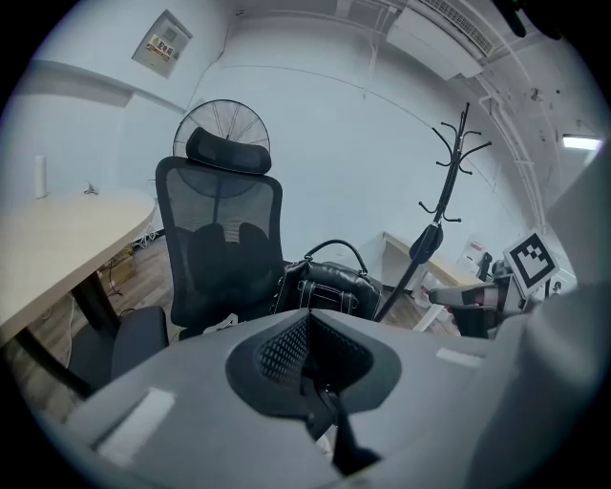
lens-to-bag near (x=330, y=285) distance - 21 centimetres
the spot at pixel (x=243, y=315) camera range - 51 centimetres
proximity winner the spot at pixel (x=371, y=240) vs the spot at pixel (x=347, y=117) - The spot at pixel (x=347, y=117)
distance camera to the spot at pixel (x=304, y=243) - 152 centimetres
